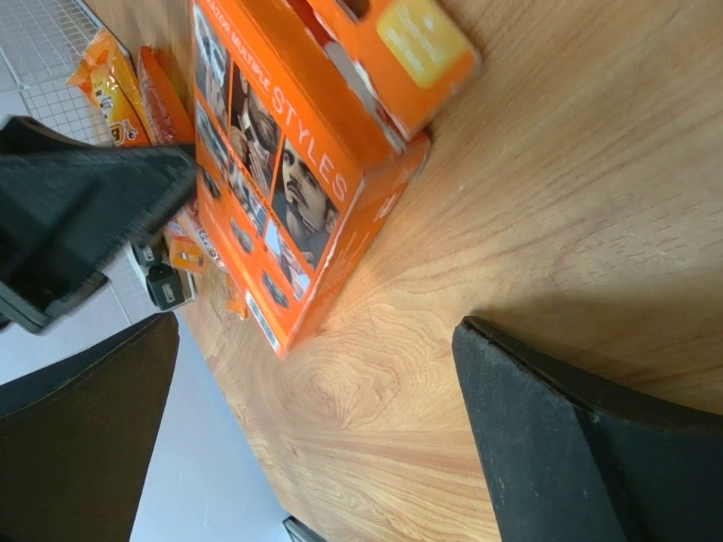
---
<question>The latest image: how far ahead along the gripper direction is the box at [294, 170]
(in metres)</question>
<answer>0.036</answer>
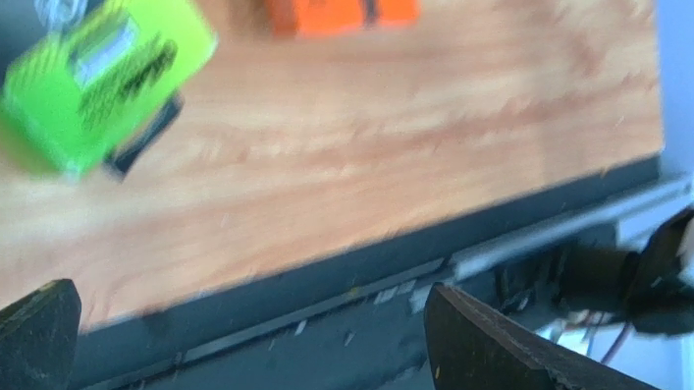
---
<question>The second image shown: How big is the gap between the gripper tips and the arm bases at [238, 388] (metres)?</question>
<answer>0.245</answer>
